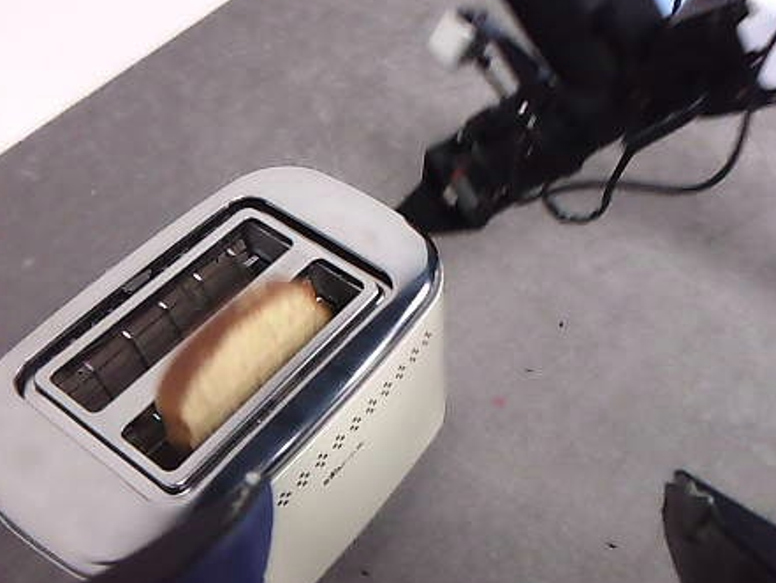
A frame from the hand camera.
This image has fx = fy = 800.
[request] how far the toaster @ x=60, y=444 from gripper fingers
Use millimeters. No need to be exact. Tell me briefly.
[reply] Roughly 316 millimetres.
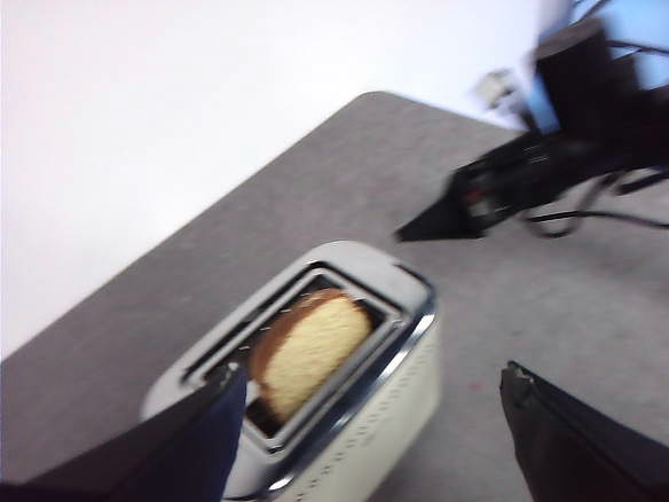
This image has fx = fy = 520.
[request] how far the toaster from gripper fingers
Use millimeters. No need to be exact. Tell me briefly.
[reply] Roughly 273 millimetres.
